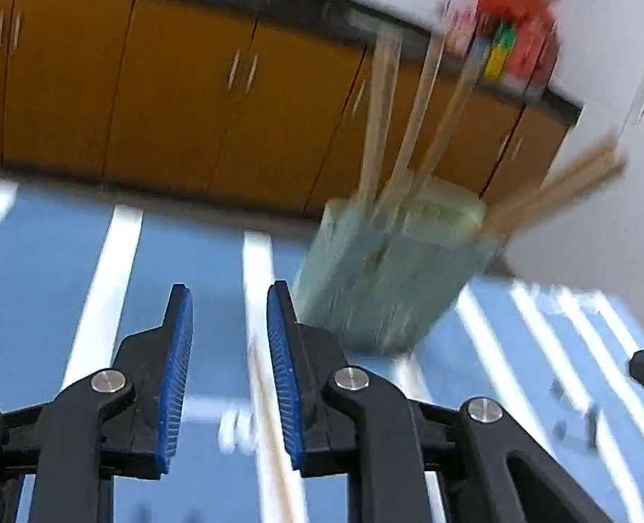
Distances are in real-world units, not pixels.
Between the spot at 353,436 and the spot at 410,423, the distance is 1 cm.
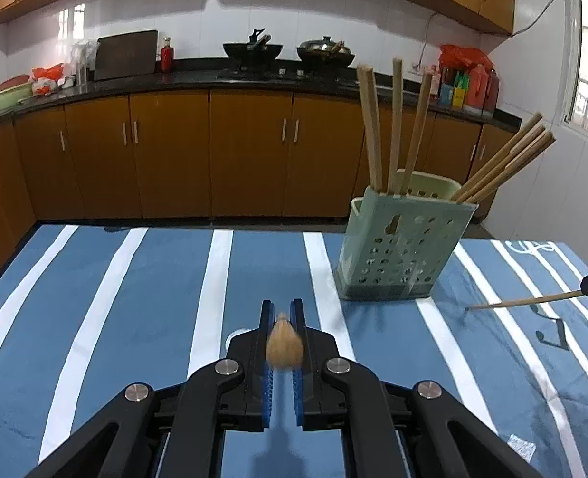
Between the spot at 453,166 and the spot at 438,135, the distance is 25 cm.
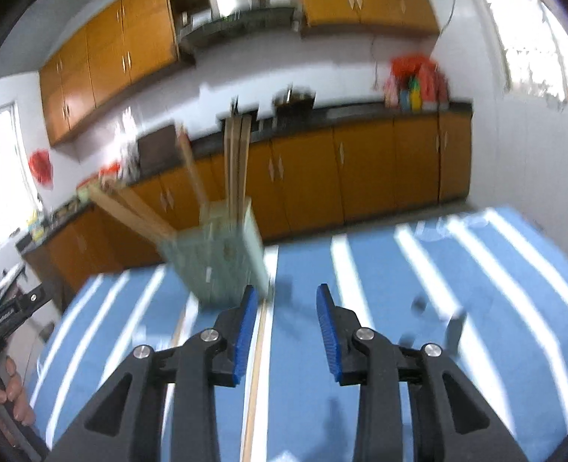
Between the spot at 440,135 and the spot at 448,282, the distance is 148 cm.
